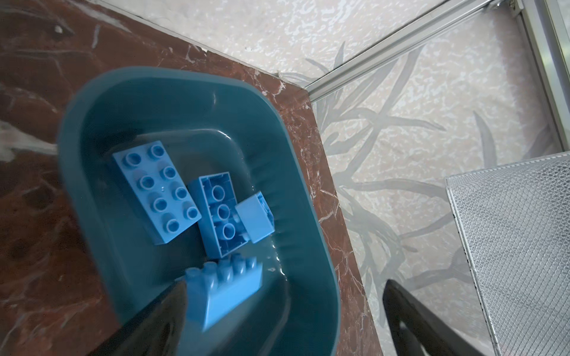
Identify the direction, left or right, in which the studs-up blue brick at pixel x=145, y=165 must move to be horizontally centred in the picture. right
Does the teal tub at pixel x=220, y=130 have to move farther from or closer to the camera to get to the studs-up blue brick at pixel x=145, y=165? closer
